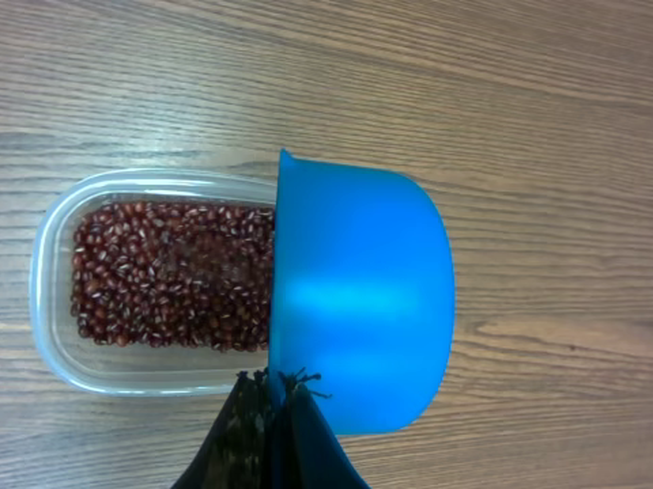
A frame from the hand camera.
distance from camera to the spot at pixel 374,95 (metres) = 0.34
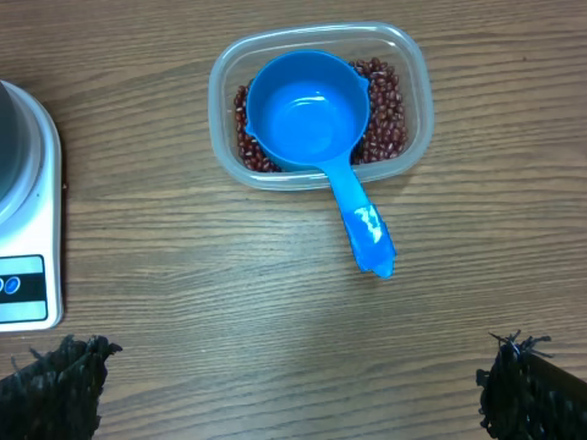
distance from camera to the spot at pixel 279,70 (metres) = 0.29
